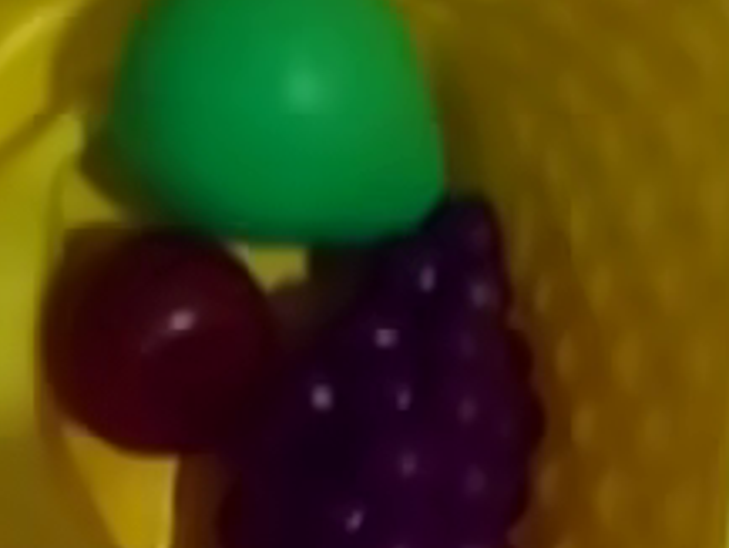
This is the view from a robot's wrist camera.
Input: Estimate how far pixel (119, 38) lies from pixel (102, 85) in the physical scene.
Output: around 0.013 m
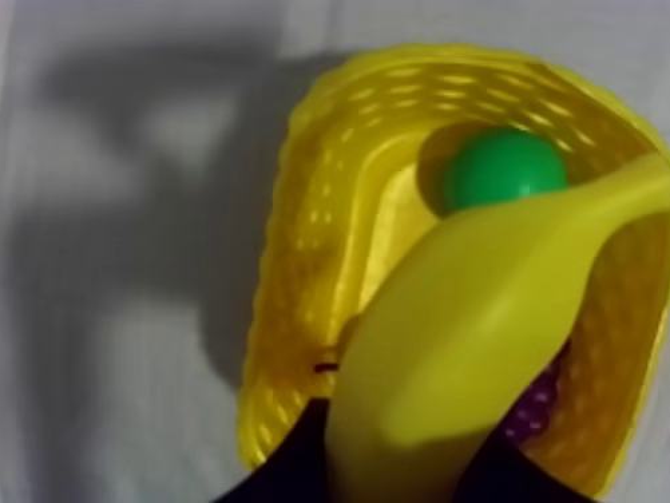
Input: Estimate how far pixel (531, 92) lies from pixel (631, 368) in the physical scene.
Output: around 0.150 m
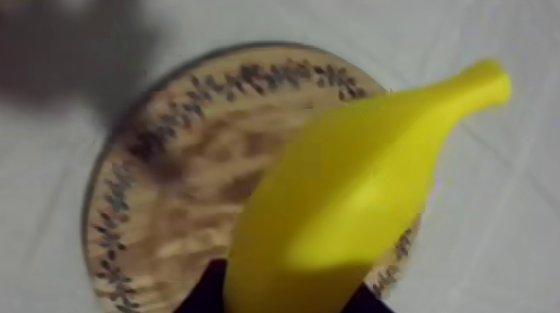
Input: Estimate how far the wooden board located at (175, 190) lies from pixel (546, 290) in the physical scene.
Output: around 0.634 m
